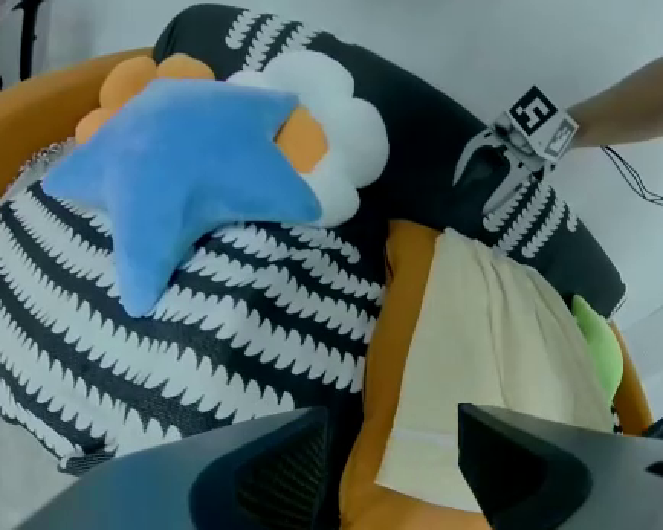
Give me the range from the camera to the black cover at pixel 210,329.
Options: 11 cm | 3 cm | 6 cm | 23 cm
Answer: 23 cm
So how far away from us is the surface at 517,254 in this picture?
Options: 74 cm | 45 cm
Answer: 45 cm
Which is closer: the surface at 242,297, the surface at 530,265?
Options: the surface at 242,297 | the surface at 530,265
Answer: the surface at 242,297
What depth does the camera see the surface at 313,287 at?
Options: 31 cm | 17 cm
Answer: 31 cm
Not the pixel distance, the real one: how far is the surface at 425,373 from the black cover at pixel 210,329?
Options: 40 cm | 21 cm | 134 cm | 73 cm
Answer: 21 cm
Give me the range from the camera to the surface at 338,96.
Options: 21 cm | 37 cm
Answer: 37 cm
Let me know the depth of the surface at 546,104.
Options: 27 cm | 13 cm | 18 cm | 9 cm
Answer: 18 cm
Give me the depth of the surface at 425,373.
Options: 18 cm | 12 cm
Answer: 18 cm
